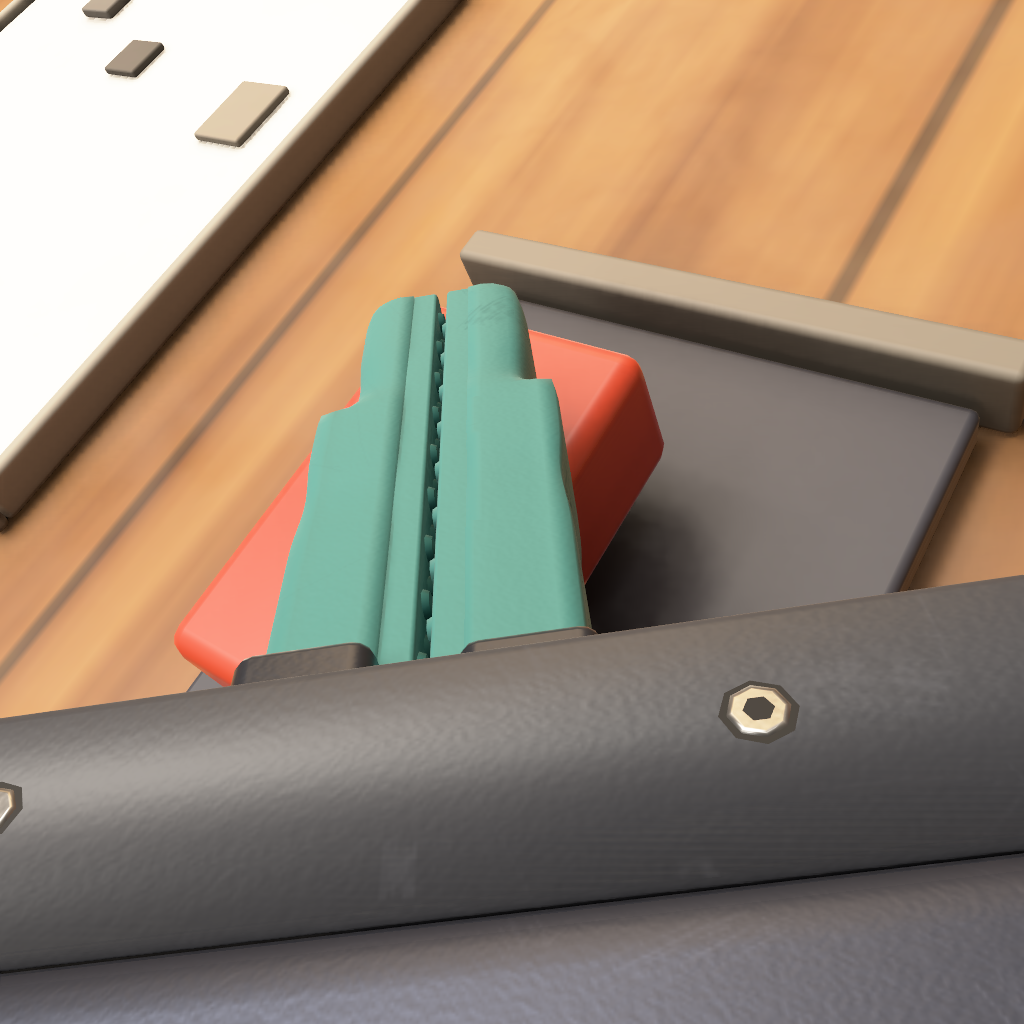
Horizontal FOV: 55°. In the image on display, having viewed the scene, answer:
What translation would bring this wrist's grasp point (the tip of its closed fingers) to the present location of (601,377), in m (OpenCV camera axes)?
(0.024, 0.003, 0.012)

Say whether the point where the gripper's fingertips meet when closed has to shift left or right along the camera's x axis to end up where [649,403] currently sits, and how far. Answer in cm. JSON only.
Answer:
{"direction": "right", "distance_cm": 3.3}

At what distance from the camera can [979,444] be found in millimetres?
191

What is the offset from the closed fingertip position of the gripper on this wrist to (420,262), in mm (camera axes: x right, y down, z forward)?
(-17, -44, 122)

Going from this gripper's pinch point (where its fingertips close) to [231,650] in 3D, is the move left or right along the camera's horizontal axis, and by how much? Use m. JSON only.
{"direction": "left", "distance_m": 0.036}

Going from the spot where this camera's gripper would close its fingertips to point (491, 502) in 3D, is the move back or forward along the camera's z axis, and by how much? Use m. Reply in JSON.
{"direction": "back", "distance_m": 0.049}

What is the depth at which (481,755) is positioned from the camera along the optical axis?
61 mm

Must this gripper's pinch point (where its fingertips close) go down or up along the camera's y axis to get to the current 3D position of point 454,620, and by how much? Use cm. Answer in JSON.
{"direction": "down", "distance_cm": 3.5}

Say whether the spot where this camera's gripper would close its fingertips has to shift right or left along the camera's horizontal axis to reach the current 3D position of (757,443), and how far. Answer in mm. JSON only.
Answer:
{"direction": "right", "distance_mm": 57}

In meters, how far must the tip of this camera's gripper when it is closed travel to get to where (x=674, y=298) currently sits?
0.078

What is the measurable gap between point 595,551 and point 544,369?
3.3 centimetres

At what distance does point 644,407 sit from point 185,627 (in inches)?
3.36

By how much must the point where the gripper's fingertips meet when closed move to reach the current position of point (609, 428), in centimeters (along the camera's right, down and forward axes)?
(2.5, 1.1, 1.0)

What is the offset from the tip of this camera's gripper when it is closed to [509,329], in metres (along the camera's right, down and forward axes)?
(0.008, 0.001, -0.019)

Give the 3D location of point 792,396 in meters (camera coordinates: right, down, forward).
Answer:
(0.057, -0.023, 0.198)

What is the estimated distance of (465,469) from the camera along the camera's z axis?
0.108 meters

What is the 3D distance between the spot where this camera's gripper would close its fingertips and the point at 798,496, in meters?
0.075

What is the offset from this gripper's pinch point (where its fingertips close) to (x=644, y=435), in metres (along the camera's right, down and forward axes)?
(0.032, 0.012, 0.022)

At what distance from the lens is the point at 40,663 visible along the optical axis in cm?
23.5

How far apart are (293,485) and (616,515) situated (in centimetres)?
5.7
